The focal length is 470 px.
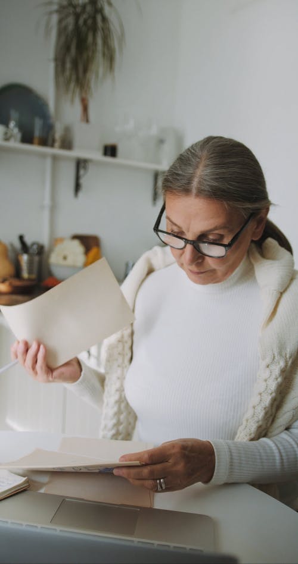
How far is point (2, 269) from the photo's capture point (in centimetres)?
230

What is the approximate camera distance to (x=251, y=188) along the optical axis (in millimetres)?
996

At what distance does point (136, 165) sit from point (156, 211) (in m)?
0.36

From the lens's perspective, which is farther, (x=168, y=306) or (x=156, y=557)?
(x=168, y=306)

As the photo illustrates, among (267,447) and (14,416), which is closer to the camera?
(267,447)

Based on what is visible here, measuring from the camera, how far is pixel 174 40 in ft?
9.00

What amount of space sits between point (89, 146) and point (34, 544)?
217 centimetres

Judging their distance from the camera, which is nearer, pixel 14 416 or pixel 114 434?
pixel 114 434

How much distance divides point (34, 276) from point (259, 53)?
151 cm

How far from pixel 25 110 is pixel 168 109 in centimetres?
89

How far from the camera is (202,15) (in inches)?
101

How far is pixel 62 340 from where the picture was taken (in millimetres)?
1040

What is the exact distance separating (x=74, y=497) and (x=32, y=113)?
2.07 metres

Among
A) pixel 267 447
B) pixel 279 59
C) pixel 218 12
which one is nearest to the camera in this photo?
pixel 267 447

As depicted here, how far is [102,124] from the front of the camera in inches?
102

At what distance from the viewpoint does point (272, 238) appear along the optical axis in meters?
1.17

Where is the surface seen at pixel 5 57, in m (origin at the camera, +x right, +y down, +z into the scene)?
(-0.71, -1.10, 2.30)

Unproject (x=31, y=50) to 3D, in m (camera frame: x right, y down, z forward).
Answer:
(-0.59, -1.16, 2.35)

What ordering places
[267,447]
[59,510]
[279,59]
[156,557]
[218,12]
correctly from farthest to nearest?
1. [218,12]
2. [279,59]
3. [267,447]
4. [59,510]
5. [156,557]

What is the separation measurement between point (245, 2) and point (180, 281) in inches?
66.7

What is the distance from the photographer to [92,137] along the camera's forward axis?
8.02 feet

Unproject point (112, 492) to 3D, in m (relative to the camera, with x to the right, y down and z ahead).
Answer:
(-0.06, 0.36, 0.79)

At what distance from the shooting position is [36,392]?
2.09 meters
